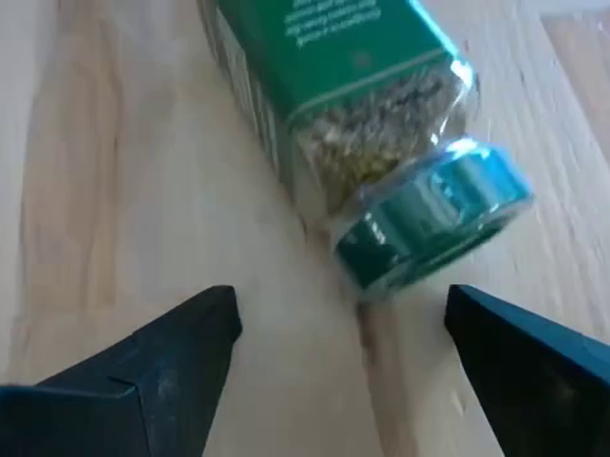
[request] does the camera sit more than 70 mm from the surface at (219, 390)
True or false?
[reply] true
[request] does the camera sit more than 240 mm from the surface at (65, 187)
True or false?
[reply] false
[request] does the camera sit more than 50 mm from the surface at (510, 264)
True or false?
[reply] true
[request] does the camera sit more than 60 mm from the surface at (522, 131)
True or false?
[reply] true
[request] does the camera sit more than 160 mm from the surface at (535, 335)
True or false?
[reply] false
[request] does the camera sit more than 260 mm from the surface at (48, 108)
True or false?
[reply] false
